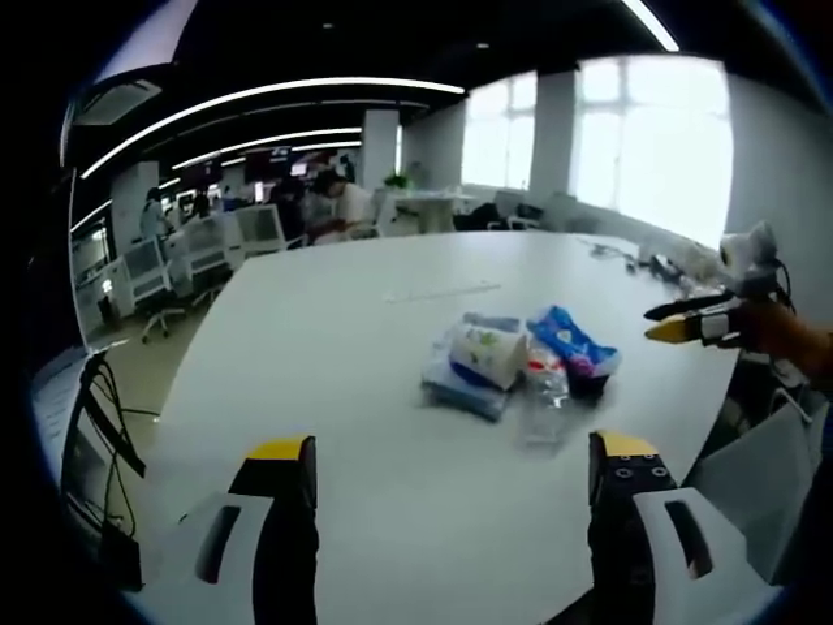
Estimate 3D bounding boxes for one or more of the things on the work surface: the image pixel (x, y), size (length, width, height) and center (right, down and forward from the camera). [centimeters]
1. clear plastic bottle: [547, 387], [10.6, 4.7, 5.6], [15.1, 9.6, 30.0] cm

